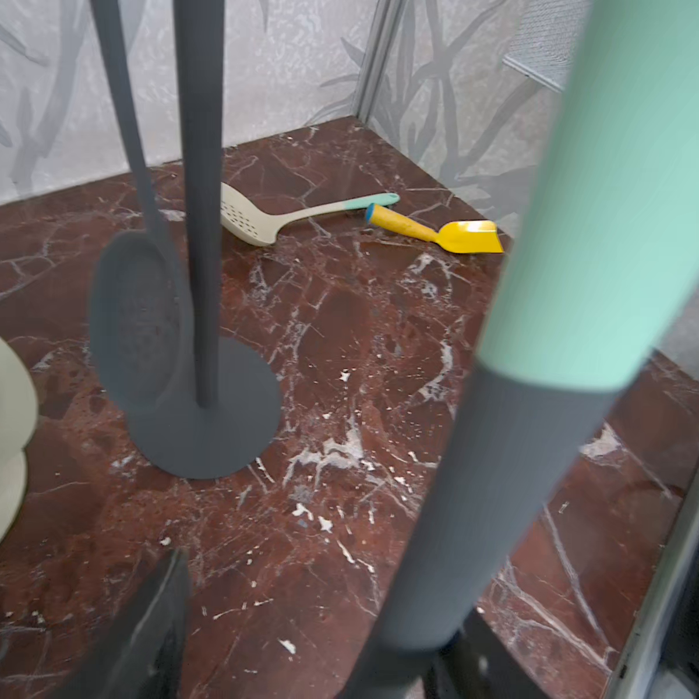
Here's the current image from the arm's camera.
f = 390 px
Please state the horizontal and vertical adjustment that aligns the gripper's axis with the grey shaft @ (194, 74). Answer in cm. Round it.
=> The alignment correction needed for the grey shaft @ (194, 74) in the gripper's own frame is 4 cm left and 11 cm up.
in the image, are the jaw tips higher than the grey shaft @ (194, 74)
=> No.
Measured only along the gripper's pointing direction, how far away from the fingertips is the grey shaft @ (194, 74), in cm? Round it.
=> Roughly 12 cm.
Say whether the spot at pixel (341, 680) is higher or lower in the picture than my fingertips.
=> In the picture, the spot at pixel (341, 680) appears lower than the fingertips.
